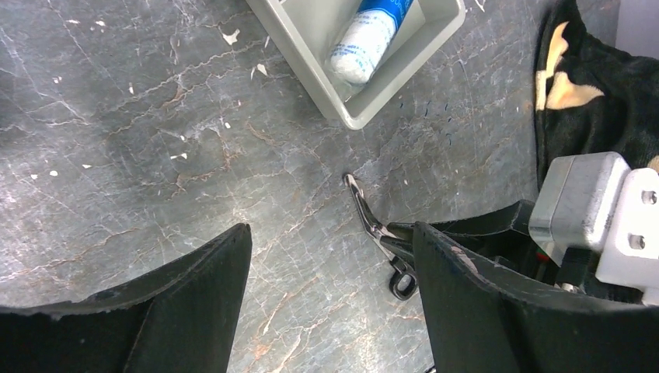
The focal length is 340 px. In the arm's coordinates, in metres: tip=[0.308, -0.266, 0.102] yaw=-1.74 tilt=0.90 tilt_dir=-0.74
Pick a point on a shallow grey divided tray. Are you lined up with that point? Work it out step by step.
Shallow grey divided tray: pixel (305, 23)
Going straight down, the gripper lands at: (254, 197)
Error right in the image ≈ 0.039 m
Error up in the image ≈ 0.114 m
Image right, in the arm's axes = (cos(yaw), sin(yaw)) = (cos(-1.74), sin(-1.74)) = (-0.168, -0.986)
Image up, in the arm's axes = (-sin(yaw), cos(yaw)) = (0.986, -0.168)
Move = error right × image right + error up × image up = 0.039 × (-0.168, -0.986) + 0.114 × (0.986, -0.168) = (0.106, -0.058) m
Target = tip + move = (0.308, -0.266) + (0.106, -0.058) = (0.414, -0.324) m
Length of the move = √(0.106² + (-0.058)²) = 0.121 m
Lined up (within 0.02 m)? 0.121 ≥ 0.02, so no
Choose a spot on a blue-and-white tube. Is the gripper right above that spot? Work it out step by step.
Blue-and-white tube: pixel (357, 54)
Going straight down, the gripper lands at: (254, 197)
Error right in the image ≈ 0.058 m
Error up in the image ≈ 0.091 m
Image right, in the arm's axes = (cos(yaw), sin(yaw)) = (cos(-1.74), sin(-1.74)) = (-0.168, -0.986)
Image up, in the arm's axes = (-sin(yaw), cos(yaw)) = (0.986, -0.168)
Move = error right × image right + error up × image up = 0.058 × (-0.168, -0.986) + 0.091 × (0.986, -0.168) = (0.080, -0.072) m
Target = tip + move = (0.308, -0.266) + (0.080, -0.072) = (0.388, -0.338) m
Length of the move = √(0.080² + (-0.072)²) = 0.108 m
Lined up (within 0.02 m)? 0.108 ≥ 0.02, so no
